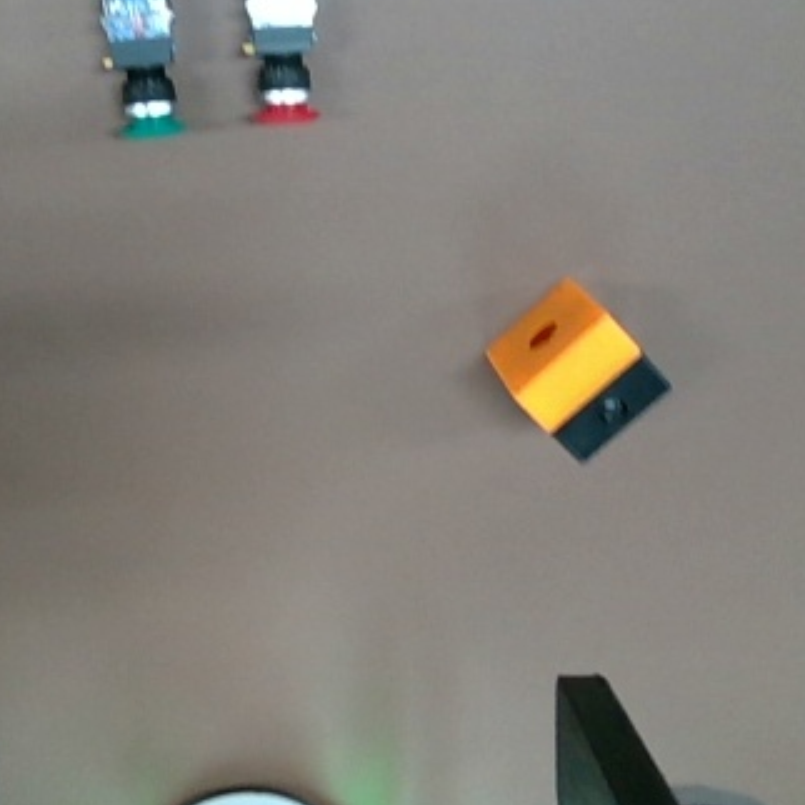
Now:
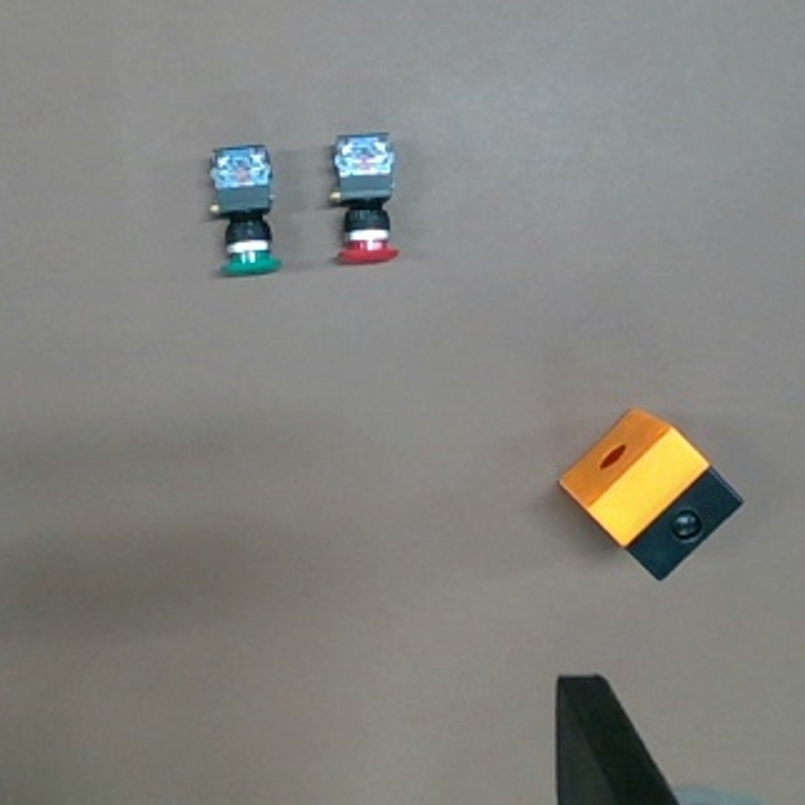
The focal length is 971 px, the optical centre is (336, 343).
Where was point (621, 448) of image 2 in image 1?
[551, 327]
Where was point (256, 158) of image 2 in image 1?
[154, 4]
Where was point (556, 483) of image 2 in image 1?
[482, 354]
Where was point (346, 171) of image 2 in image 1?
[259, 21]
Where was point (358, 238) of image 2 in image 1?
[274, 100]
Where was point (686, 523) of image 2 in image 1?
[613, 409]
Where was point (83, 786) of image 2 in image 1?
[8, 646]
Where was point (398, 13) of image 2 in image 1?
out of view
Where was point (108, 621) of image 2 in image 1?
[20, 496]
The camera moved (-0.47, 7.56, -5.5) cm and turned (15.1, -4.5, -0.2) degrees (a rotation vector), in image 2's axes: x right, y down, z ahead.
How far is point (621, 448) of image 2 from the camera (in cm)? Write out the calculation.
In image 1: (551, 327)
Lens distortion: small
Without the rotation = (551, 327) rotated by (-15.1, 4.5, 0.2) degrees = (641, 591)
Disparity in y = 591 - 448 = 143 px
Pixels from centre = 591 - 343 = 248 px
Depth = (focal length × move down - pixels from centre × move ahead) / disparity = (971 × 7.56 - 248 × (-5.5)) / 143 = (7340.76 - (-1364)) / 143 = 8704.76 / 143 = 60.9 cm
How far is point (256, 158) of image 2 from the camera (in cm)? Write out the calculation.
In image 1: (154, 4)
Lens distortion: small
Without the rotation = (154, 4) rotated by (-15.1, 4.5, 0.2) degrees = (241, 274)
Disparity in y = 274 - 158 = 116 px
Pixels from centre = 274 - 343 = -69 px
Depth = (focal length × move down - pixels from centre × move ahead) / disparity = (971 × 7.56 - (-69) × (-5.5)) / 116 = (7340.76 - 379.5) / 116 = 6961.26 / 116 = 60.0 cm
